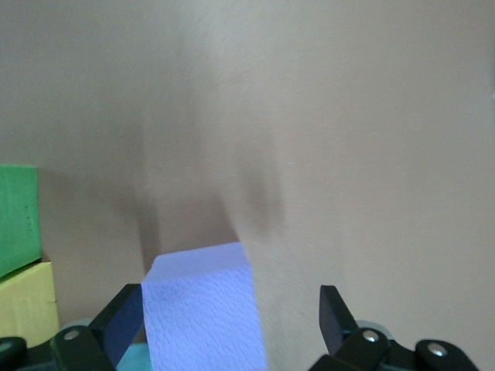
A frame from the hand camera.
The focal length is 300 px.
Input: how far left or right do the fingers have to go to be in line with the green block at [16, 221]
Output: Should be 13.0 cm left.
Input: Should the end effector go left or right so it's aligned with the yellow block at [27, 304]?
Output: Left, judging by the image.
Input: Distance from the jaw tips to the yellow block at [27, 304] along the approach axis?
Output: 1.1 cm.
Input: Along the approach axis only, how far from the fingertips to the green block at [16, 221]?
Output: Looks like 1.8 cm.
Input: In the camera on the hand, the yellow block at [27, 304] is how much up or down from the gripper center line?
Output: The yellow block at [27, 304] is 0.8 cm down.
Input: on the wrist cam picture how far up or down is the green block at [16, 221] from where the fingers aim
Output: Offset is 4.1 cm up.
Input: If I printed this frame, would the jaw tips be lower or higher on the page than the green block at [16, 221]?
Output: The jaw tips are lower in the frame.
